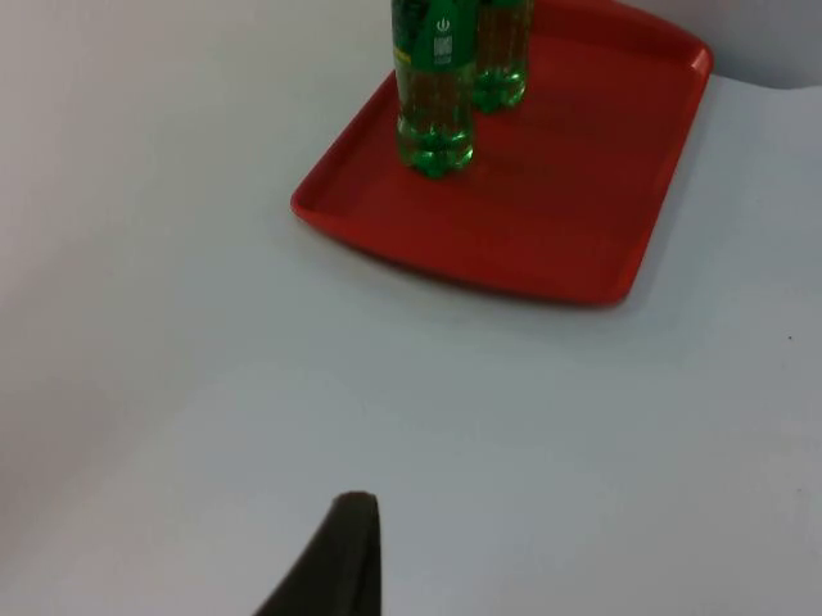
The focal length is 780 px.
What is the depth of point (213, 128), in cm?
67.0
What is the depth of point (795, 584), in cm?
39.5
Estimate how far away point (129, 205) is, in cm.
60.6
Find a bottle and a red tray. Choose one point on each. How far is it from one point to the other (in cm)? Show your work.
Bottle: pixel (434, 31), depth ≈ 52.0 cm
Red tray: pixel (549, 217), depth ≈ 58.0 cm
Gap in the image plane ≈ 14.3 cm
Depth gap = 58.0 − 52.0 = 6.0 cm
Distance = √(gap in the image plane² + depth gap²) = √(14.3² + 6.0²) = 15.5 cm
